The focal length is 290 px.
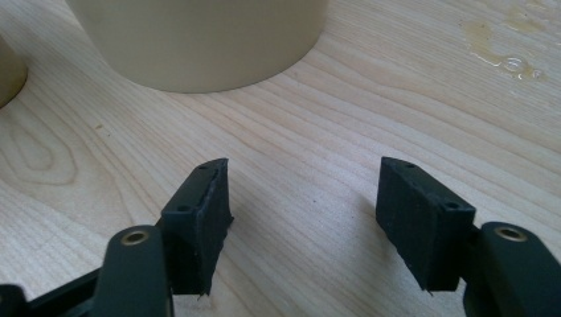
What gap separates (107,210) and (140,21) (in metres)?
0.073

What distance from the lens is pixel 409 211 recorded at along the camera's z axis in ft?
0.241

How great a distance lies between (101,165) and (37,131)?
0.126ft

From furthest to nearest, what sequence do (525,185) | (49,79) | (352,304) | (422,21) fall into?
(422,21) > (49,79) > (525,185) > (352,304)

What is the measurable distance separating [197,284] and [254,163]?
61mm

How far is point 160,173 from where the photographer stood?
117 millimetres

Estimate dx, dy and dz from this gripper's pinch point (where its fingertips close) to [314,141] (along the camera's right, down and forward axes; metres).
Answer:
(0.006, -0.014, 0.012)

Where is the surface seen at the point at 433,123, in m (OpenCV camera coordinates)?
(0.069, -0.016, 0.129)

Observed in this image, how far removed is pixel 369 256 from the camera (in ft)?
0.326

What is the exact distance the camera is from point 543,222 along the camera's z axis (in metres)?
0.105

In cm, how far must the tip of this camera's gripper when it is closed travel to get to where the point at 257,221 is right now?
2.5

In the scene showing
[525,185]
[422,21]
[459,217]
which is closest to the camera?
[459,217]

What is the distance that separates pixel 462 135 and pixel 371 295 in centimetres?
8.1

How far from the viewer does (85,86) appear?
0.465 ft

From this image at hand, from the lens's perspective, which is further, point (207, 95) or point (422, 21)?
point (422, 21)

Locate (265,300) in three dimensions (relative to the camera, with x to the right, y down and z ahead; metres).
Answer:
(-0.005, 0.046, 0.092)

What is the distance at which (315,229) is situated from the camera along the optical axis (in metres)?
0.105

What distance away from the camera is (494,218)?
10.6 cm

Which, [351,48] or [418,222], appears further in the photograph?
[351,48]

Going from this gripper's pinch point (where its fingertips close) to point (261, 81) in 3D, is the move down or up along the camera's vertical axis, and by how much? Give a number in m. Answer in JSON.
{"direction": "up", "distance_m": 0.045}

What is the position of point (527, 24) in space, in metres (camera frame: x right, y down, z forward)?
(0.143, -0.078, 0.166)

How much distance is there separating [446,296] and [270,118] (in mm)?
93

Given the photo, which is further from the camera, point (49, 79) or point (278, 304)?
point (49, 79)

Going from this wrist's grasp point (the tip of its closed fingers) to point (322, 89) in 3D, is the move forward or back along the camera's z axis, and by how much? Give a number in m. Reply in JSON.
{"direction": "forward", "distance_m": 0.028}

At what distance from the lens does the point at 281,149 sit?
0.401 ft

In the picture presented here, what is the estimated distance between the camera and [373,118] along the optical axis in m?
0.131

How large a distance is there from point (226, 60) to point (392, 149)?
8.1 centimetres
